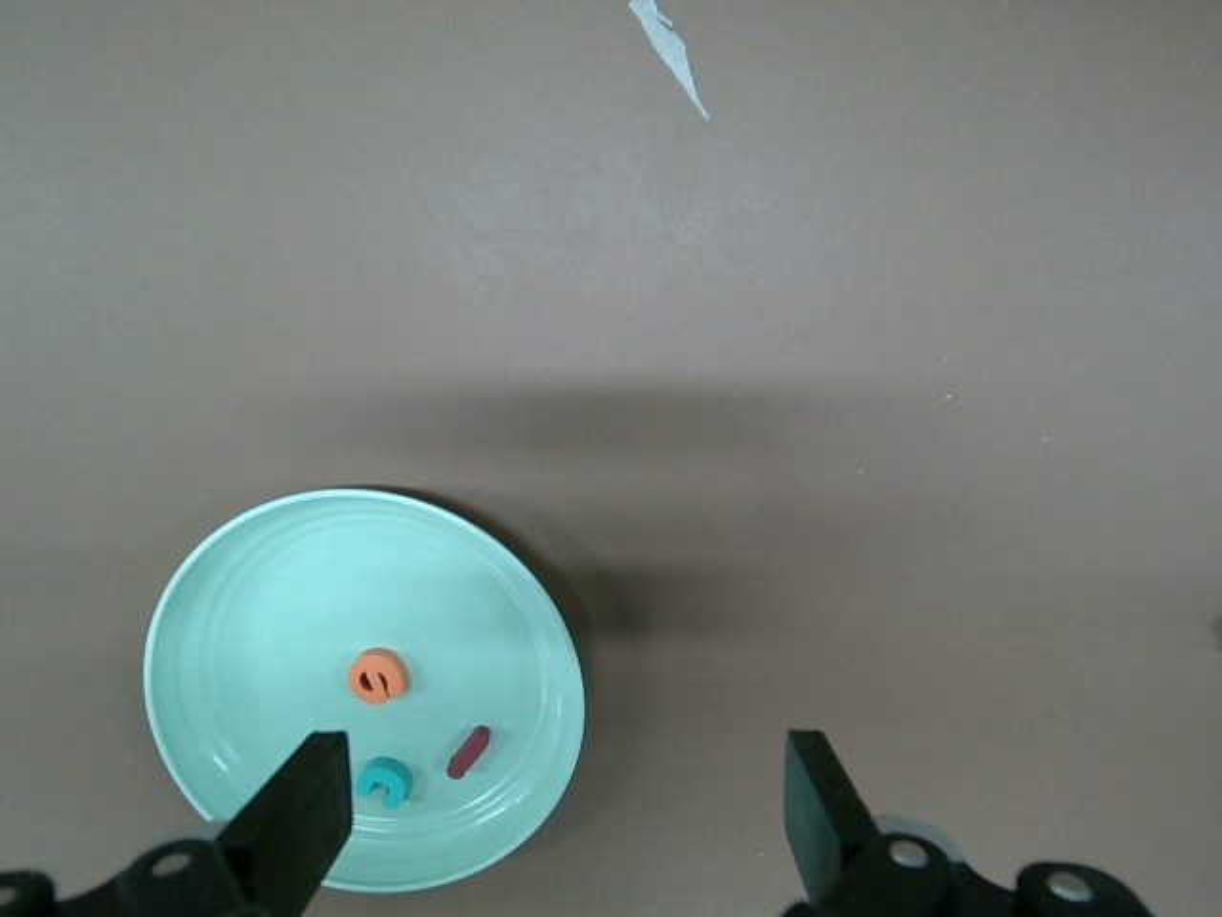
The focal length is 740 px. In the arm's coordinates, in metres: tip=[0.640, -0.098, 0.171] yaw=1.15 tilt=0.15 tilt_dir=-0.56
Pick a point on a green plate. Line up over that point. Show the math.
Green plate: pixel (230, 612)
Spot straight below the gripper: (601, 513)
Offset right in the image ≈ -0.172 m
Offset up in the image ≈ -0.041 m
Image right, in the arm's axes = (cos(yaw), sin(yaw)) = (cos(1.15), sin(1.15)) = (0.408, 0.913)
Image up, in the arm's axes = (-sin(yaw), cos(yaw)) = (-0.913, 0.408)
Move = offset right * image right + offset up * image up = -0.172 * (0.408, 0.913) + (-0.041) * (-0.913, 0.408) = (-0.033, -0.174) m
New position = tip + move = (0.640, -0.098) + (-0.033, -0.174) = (0.607, -0.272) m
Distance to move = sqrt((-0.033)^2 + (-0.174)^2) = 0.177 m
Lined up before moving (within 0.02 m)? 0.177 >= 0.02, so no
